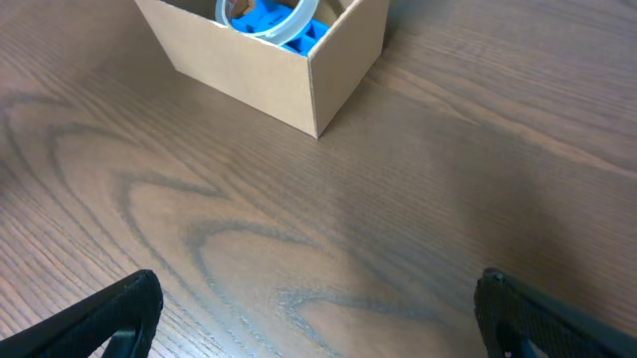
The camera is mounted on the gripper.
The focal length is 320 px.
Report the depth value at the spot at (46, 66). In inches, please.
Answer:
About 15.2 inches.
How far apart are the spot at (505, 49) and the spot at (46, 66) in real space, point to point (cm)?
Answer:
About 53.3 centimetres.
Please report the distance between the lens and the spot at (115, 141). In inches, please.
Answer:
About 12.8 inches.
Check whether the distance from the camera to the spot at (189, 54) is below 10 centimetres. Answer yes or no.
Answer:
No.
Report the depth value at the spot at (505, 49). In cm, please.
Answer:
About 35.1 centimetres.
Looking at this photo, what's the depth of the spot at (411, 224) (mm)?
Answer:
About 265 millimetres.
